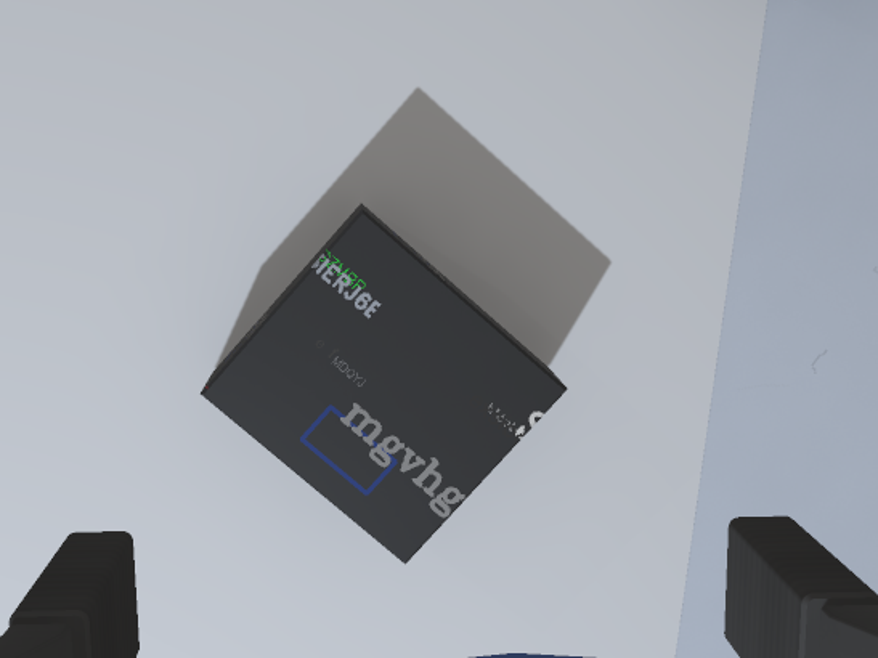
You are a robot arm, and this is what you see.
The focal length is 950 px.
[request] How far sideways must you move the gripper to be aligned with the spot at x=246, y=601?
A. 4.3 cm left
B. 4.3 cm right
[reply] A. 4.3 cm left
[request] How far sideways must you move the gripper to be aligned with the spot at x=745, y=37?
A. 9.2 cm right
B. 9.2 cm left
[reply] A. 9.2 cm right
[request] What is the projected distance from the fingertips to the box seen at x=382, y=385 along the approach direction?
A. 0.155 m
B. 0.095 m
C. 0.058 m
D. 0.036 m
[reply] B. 0.095 m
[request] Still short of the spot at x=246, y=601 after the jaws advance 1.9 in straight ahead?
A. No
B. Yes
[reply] B. Yes
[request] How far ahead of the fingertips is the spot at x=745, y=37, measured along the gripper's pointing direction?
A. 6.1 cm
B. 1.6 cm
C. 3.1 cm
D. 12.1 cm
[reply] D. 12.1 cm
